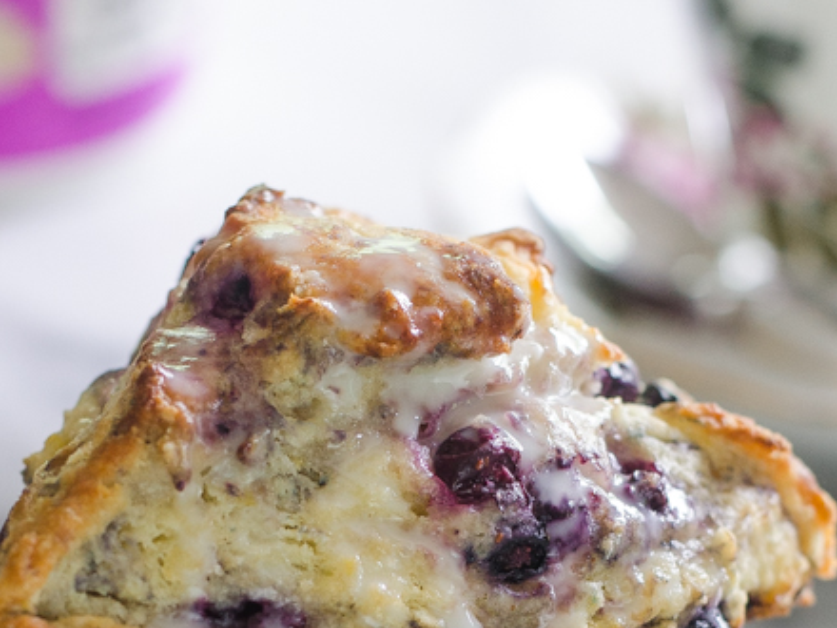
[request] Tell me how far into the scene the top scone @ (389, 478) sits, measured from the camera. Tell me briefly.
[reply] About 11.8 inches from the camera.
